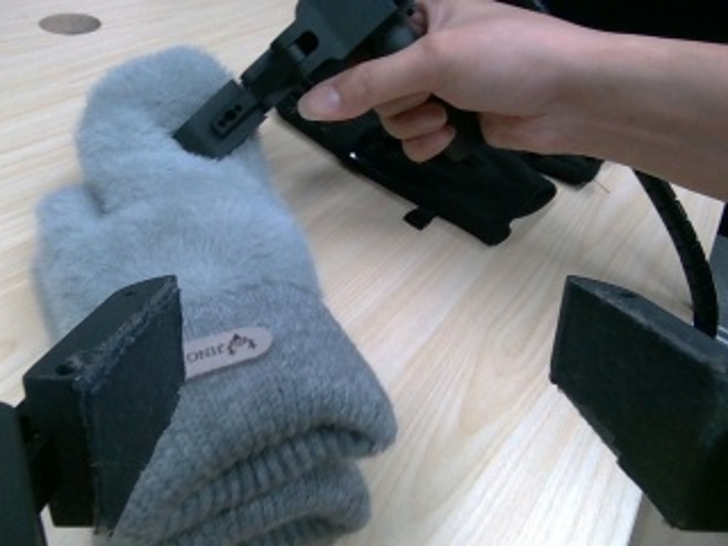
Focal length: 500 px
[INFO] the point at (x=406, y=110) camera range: 248 mm
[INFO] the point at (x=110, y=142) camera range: 213 mm
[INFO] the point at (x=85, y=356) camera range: 65 mm
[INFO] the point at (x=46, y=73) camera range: 345 mm
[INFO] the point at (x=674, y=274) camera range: 311 mm
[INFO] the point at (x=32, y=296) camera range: 215 mm
